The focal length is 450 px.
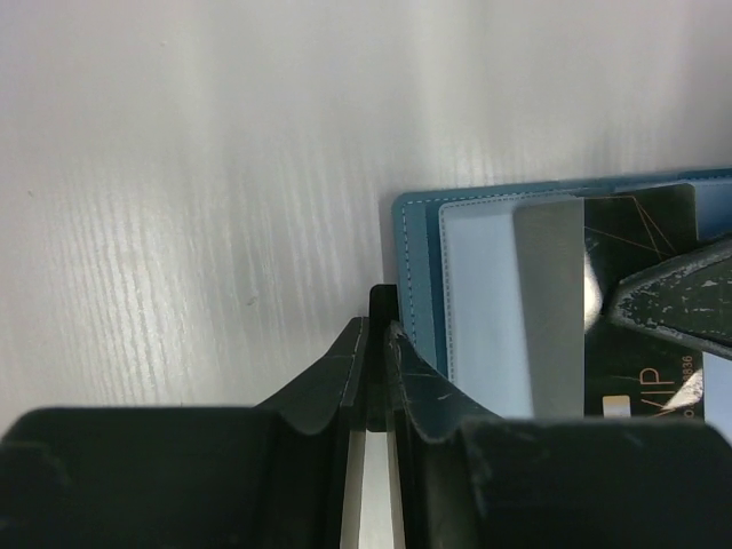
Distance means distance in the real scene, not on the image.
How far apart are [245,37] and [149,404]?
0.119m

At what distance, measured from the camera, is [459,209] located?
0.144 metres

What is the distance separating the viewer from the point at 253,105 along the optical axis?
0.438 feet

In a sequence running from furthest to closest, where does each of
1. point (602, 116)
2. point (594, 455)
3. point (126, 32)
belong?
point (602, 116) → point (126, 32) → point (594, 455)

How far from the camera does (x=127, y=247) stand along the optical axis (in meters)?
0.136

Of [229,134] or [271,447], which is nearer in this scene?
[271,447]

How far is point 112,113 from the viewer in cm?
12.9

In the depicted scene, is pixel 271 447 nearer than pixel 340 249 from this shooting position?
Yes

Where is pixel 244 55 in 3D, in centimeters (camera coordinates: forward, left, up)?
(13.1, 3.8, 6.5)

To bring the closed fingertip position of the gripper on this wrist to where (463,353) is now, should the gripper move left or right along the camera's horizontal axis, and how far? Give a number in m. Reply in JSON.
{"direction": "right", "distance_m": 0.031}

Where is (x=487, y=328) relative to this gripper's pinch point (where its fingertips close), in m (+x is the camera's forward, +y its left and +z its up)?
(0.004, -0.039, 0.001)

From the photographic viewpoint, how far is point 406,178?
0.469 feet

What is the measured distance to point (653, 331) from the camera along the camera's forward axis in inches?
5.49

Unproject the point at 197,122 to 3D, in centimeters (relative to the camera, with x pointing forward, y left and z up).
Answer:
(13.2, 5.2, 4.5)

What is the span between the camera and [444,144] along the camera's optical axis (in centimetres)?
14.2

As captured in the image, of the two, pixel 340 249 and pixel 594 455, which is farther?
pixel 340 249

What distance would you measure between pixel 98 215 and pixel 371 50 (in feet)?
0.316

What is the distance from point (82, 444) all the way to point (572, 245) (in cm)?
14.5

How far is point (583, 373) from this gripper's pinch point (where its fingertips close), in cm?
7.4

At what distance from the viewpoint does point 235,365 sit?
147mm

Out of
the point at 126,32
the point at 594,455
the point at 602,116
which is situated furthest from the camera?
the point at 602,116

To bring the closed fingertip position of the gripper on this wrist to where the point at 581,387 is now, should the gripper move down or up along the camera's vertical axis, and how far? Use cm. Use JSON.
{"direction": "down", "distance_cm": 2.0}

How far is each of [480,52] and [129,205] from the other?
11.8 centimetres

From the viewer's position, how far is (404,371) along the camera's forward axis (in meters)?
0.098

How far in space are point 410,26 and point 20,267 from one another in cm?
13.9

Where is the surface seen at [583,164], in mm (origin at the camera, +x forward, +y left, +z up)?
(149, -71, 37)

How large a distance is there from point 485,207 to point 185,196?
3.71 inches
